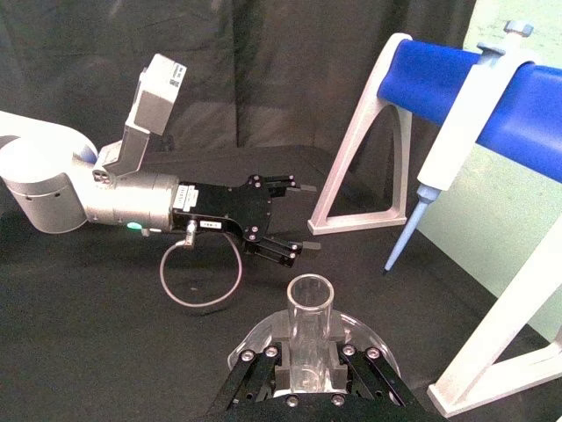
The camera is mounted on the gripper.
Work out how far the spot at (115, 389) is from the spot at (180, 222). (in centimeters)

15.8

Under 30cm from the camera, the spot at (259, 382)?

yes

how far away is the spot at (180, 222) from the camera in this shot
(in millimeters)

346

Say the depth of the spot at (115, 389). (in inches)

11.7

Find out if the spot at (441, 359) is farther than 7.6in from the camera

yes

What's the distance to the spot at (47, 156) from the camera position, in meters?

0.305

